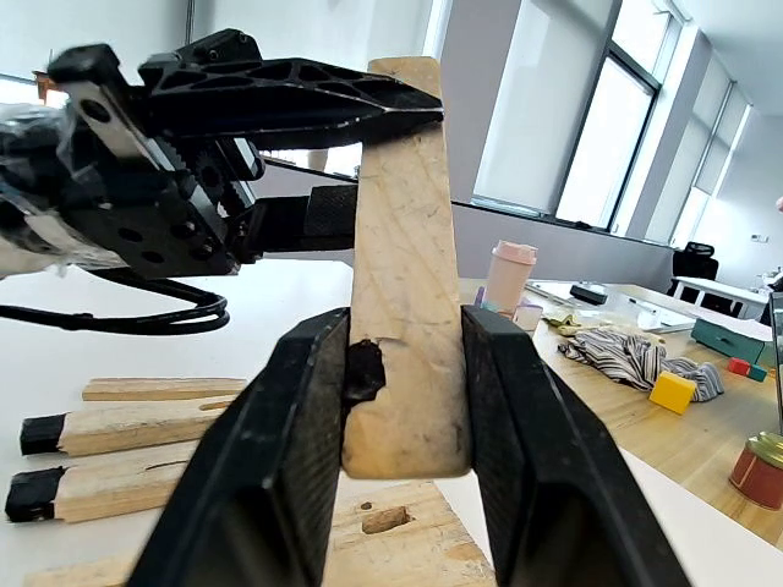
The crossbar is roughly 3cm across.
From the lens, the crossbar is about 12cm away.
